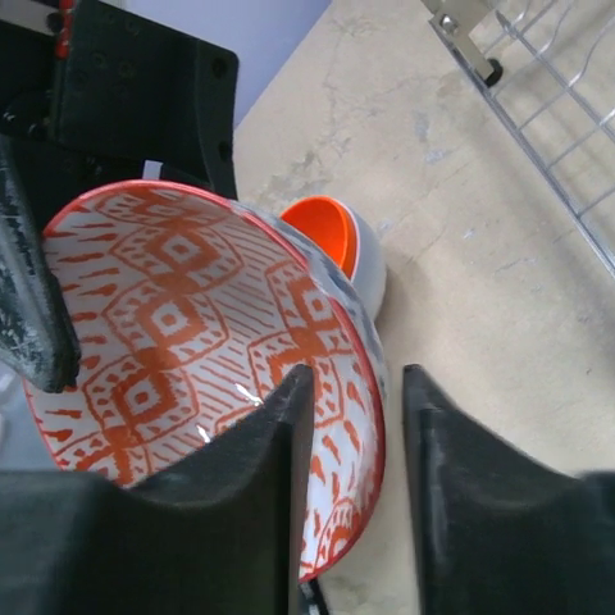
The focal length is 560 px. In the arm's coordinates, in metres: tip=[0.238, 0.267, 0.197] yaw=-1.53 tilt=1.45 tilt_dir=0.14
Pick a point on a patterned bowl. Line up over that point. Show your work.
Patterned bowl: pixel (208, 297)
Where the gripper would land: (611, 487)
Gap right in the picture ~ -0.045 m
Gap up in the picture ~ 0.033 m
Picture right, in the arm's axes = (cos(yaw), sin(yaw)) = (cos(-1.53), sin(-1.53)) = (0.041, -0.999)
Picture up, in the arm's axes = (-sin(yaw), cos(yaw)) = (0.999, 0.041)
Move = gap right * picture right + gap up * picture up = -0.045 * (0.041, -0.999) + 0.033 * (0.999, 0.041) = (0.031, 0.046) m
Goal = tip + move = (0.238, 0.267) + (0.031, 0.046) = (0.269, 0.313) m
Distance to move = sqrt(0.031**2 + 0.046**2) = 0.055 m
Lined up already (within 0.02 m)? 0.055 >= 0.02, so no
